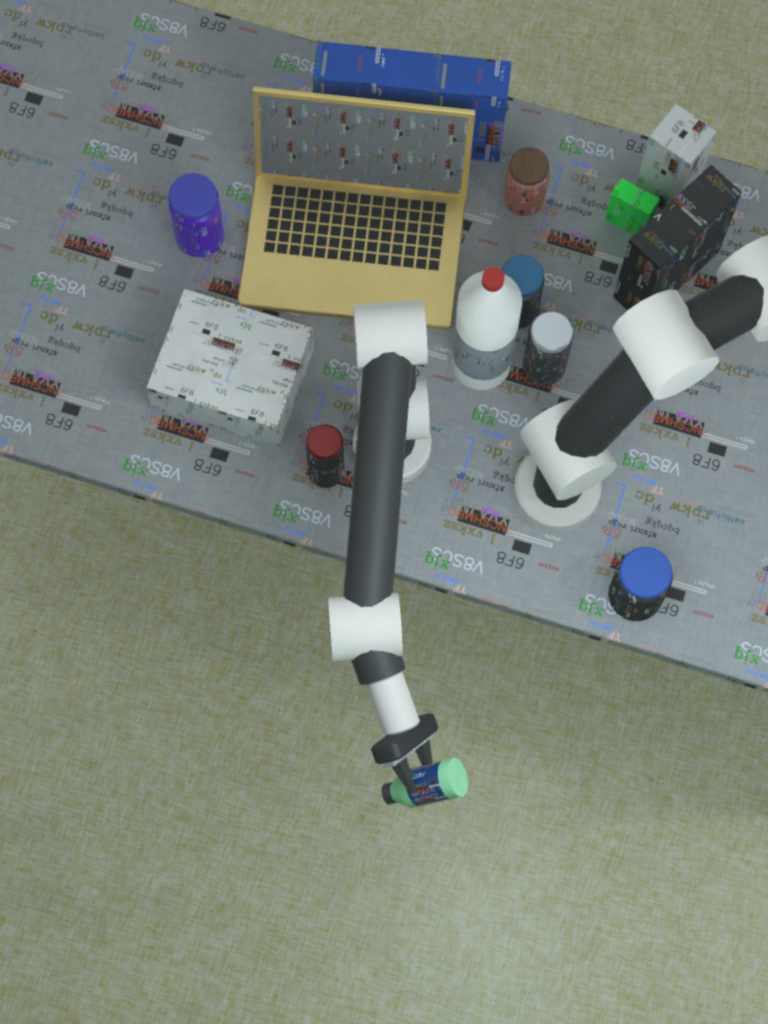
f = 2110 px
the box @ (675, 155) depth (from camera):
3.02 m
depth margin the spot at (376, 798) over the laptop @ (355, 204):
0.53 m
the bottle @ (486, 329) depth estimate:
2.89 m
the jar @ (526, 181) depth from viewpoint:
3.08 m
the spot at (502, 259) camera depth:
3.17 m
